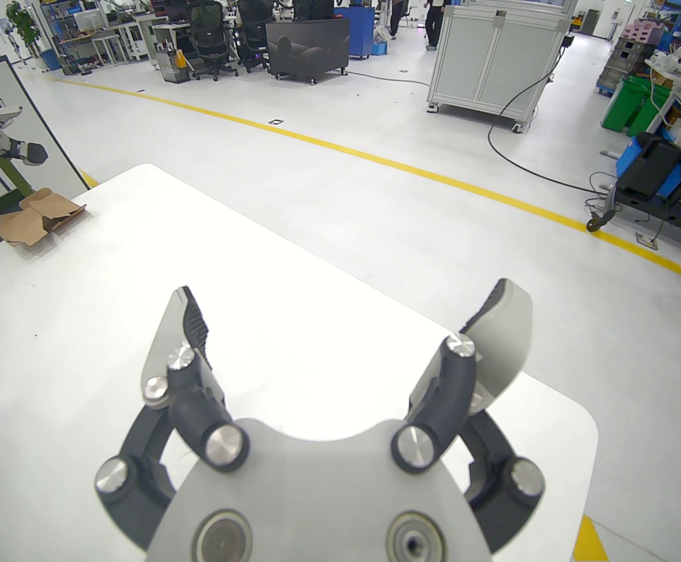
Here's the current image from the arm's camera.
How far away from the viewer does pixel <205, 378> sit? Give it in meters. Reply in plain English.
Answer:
Relative to the camera, pixel <205, 378> sits at a depth of 0.077 meters.
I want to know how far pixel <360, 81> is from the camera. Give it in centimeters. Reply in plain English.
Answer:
Relative to the camera, pixel <360, 81> sits at a depth of 310.3 centimeters.
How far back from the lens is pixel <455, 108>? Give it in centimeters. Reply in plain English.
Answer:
Pixel <455, 108> is at a depth of 255.7 centimeters.
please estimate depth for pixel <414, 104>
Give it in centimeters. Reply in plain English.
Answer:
The estimated depth of pixel <414, 104> from the camera is 264.4 centimeters.
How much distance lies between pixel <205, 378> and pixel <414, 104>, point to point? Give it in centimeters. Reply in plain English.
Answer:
The distance of pixel <205, 378> from pixel <414, 104> is about 323.3 centimeters.
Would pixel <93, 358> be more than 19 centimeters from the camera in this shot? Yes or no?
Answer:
yes
